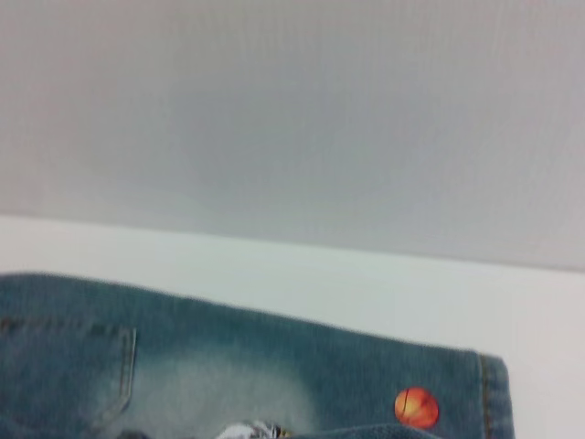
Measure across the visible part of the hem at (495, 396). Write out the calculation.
True size ~ 1.9 cm
Endpoints: (483, 397), (510, 395)
Size in the image = sqrt((510 - 483)**2 + (397 - 395)**2) = 27 px
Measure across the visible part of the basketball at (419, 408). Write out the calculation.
True size ~ 2.7 cm
Endpoints: (395, 408), (438, 408)
Size in the image = 438 - 395 = 43 px
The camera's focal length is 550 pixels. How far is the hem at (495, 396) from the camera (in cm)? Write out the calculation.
Distance = focal length * true size / size in the image = 550 * 1.9 / 27 = 38.7 cm
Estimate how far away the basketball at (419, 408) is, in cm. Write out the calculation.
Distance = focal length * true size / size in the image = 550 * 2.7 / 43 = 34.5 cm
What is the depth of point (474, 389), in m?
0.361
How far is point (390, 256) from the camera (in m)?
0.483
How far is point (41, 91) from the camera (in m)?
0.450
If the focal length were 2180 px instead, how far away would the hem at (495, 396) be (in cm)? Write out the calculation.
Distance = focal length * true size / size in the image = 2180 * 1.9 / 27 = 153.4 cm
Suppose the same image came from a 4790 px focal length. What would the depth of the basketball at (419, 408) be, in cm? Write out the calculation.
Distance = focal length * true size / size in the image = 4790 * 2.7 / 43 = 300.8 cm
